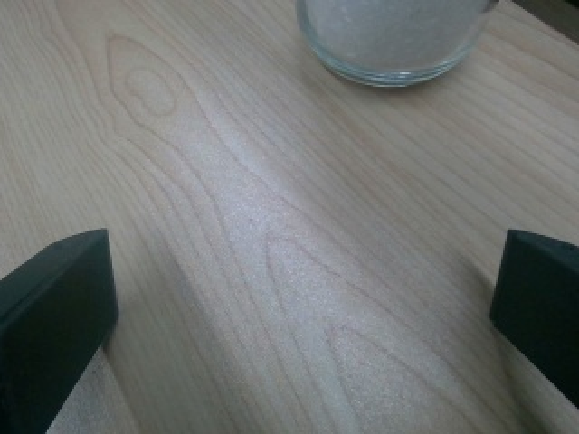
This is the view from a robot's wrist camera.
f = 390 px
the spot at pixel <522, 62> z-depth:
18.3 cm
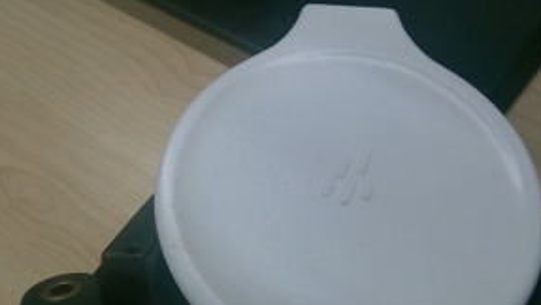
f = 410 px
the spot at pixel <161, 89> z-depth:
28.7 cm
